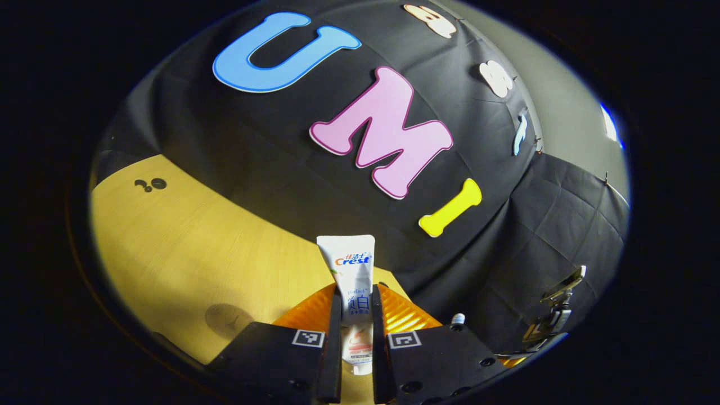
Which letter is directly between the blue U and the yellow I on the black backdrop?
The pink M
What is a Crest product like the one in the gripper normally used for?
Cleaning teeth
Depth of the white toothpaste tube near (351,266) from the viewer? Use a full sentence.
The white toothpaste tube near (351,266) sits 0.113 m from the camera.
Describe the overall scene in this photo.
A wide fisheye view shows a gripper with two dark jaws and orange fingers around a white tube over a light wooden surface. Behind it hangs a black cloth backdrop decorated with large colourful letters. The edges of the picture are dark and rounded.
